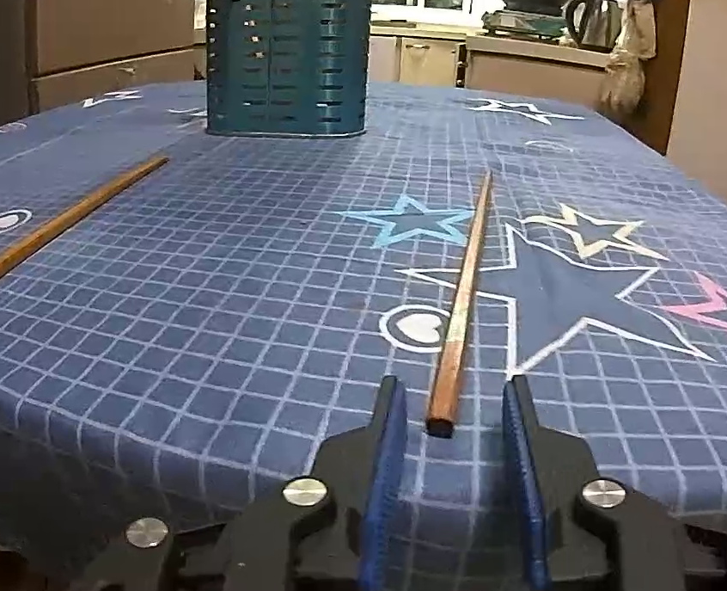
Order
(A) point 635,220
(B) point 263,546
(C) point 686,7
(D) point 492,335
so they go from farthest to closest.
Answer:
(C) point 686,7 > (A) point 635,220 > (D) point 492,335 > (B) point 263,546

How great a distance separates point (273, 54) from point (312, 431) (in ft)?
1.18

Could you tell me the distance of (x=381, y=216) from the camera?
0.27m

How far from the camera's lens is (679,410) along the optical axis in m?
0.13

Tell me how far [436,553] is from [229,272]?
138 millimetres

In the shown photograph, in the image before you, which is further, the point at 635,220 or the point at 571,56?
the point at 571,56

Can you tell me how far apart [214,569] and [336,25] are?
1.334ft

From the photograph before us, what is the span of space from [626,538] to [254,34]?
434 millimetres

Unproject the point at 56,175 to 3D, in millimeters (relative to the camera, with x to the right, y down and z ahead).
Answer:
(-236, -83, 344)

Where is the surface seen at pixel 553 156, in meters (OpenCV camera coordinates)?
(0.148, -0.108, 0.385)

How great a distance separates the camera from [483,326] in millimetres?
173

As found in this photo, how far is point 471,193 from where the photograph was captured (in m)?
0.30

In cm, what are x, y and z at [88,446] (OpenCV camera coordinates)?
(-7.6, 4.1, 12.6)

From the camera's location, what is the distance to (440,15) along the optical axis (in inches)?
123.83

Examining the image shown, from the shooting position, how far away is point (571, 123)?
0.57 m

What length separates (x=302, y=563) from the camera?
68mm

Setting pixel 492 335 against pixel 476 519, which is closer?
pixel 476 519

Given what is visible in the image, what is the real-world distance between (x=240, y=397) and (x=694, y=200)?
0.32m

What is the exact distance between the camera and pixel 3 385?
5.39 inches

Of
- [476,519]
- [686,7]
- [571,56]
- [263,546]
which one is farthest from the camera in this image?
[571,56]

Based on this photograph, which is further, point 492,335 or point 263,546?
point 492,335

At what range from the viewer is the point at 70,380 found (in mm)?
143

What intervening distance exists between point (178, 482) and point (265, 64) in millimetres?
370
